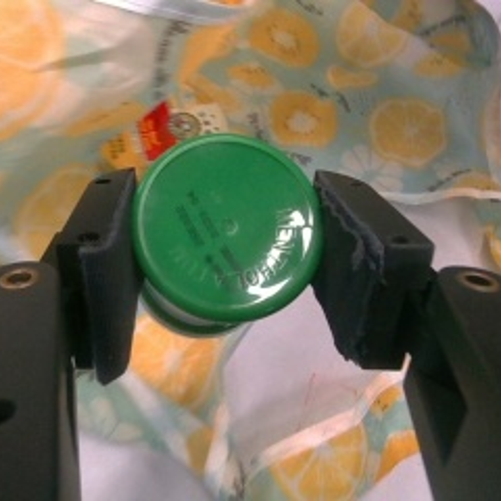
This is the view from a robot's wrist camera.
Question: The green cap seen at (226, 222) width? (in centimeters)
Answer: approx. 3.6 cm

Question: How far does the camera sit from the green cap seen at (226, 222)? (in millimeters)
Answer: approx. 85 mm

